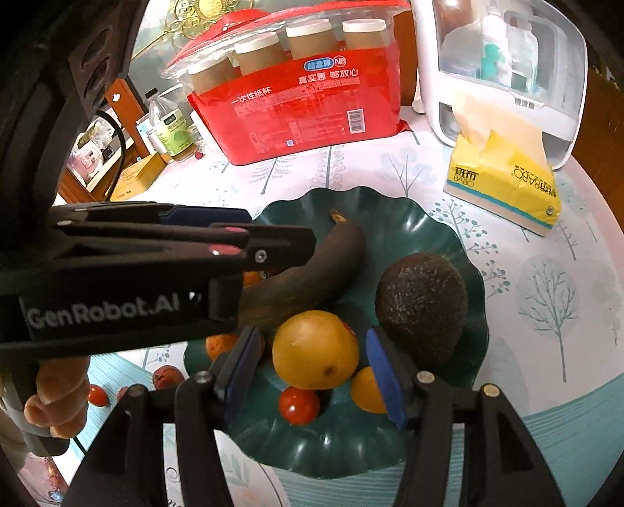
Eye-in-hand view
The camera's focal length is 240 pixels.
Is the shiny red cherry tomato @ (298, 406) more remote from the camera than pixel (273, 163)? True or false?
false
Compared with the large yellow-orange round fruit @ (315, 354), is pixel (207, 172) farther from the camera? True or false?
true
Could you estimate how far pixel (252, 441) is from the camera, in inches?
5.0 in
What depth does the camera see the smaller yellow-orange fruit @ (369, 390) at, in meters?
0.123 m
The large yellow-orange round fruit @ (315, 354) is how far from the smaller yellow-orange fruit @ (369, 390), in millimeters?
40 mm
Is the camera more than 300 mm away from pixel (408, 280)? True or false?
false
